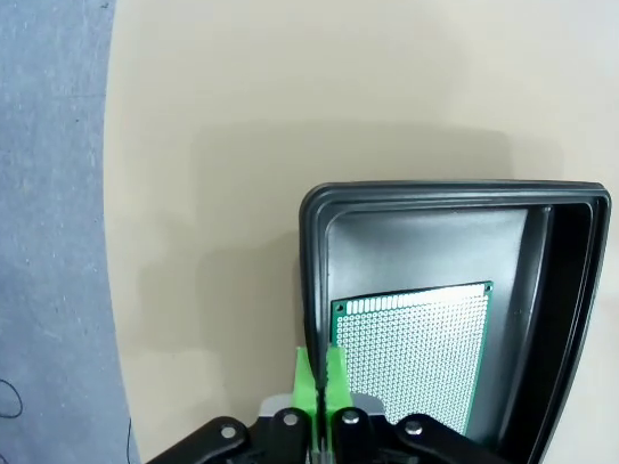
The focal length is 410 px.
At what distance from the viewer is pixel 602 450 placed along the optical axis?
0.253 meters

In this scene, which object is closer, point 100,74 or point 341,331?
point 341,331

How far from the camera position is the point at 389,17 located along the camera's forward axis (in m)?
0.152

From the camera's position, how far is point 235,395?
169mm

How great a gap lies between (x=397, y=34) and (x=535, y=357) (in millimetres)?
157

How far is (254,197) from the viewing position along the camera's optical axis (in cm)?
15.5

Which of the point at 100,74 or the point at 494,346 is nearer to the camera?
the point at 494,346

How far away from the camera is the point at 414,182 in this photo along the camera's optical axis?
0.118 metres

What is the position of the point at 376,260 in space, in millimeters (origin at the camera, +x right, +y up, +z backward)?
(24, -10, -146)

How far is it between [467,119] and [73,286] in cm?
107.0

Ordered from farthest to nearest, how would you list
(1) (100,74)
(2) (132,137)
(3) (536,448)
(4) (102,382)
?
(4) (102,382) > (1) (100,74) > (3) (536,448) > (2) (132,137)

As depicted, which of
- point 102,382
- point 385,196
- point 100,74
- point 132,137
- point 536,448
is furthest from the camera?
point 102,382

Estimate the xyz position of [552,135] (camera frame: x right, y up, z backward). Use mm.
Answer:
(123, 50, -179)

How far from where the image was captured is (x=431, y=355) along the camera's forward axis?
15.9cm

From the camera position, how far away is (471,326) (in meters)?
0.160

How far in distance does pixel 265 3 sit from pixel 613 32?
0.679 feet

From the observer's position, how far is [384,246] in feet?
0.478

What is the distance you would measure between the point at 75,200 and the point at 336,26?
0.978m

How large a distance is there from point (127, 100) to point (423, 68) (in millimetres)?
119

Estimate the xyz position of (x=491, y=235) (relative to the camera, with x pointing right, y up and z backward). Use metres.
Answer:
(0.073, -0.001, -0.153)

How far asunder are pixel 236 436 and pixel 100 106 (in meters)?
1.003

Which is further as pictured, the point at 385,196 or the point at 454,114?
the point at 454,114

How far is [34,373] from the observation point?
976 millimetres
